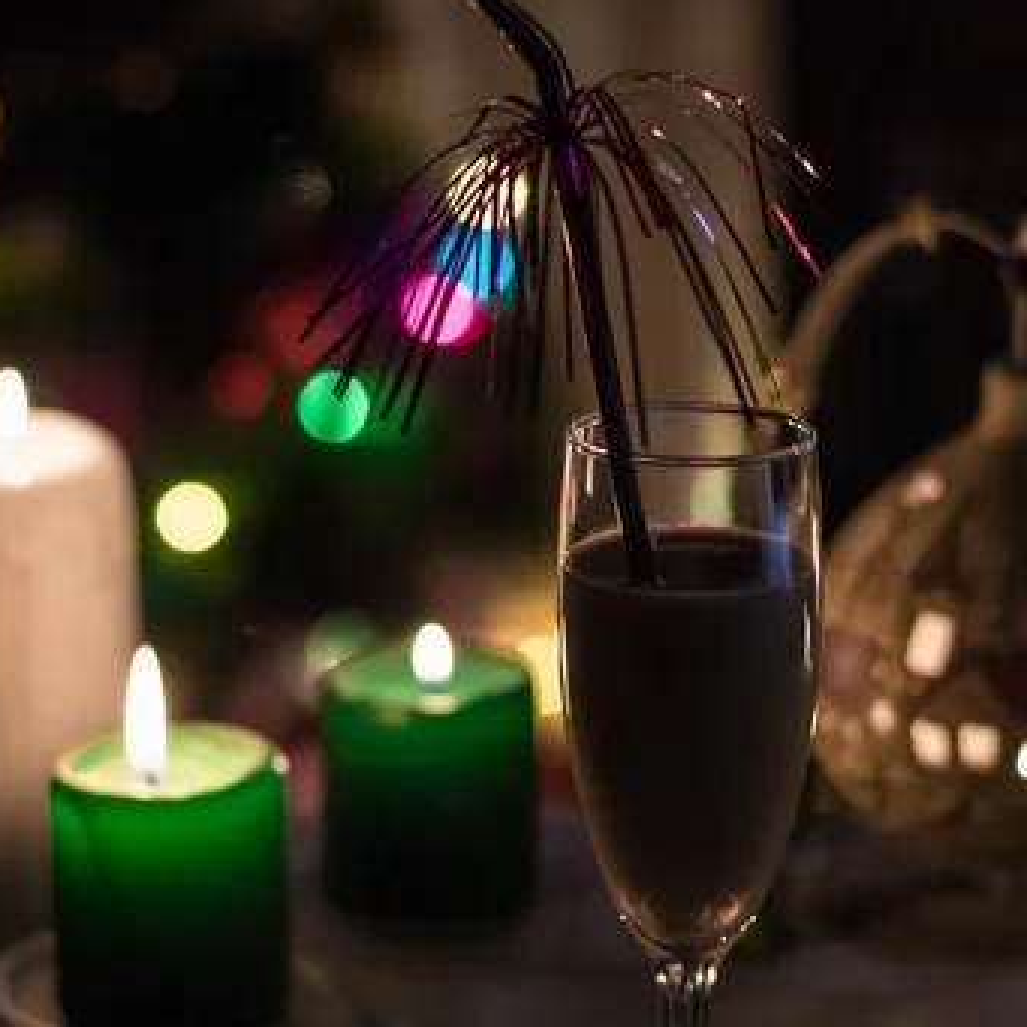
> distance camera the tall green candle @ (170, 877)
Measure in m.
0.96 metres.
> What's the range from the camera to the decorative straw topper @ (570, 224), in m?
0.81 metres.
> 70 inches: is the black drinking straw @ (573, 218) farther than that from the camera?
No.
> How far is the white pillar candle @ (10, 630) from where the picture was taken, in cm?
104 centimetres.
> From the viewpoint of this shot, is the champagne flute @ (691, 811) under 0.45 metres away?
No.
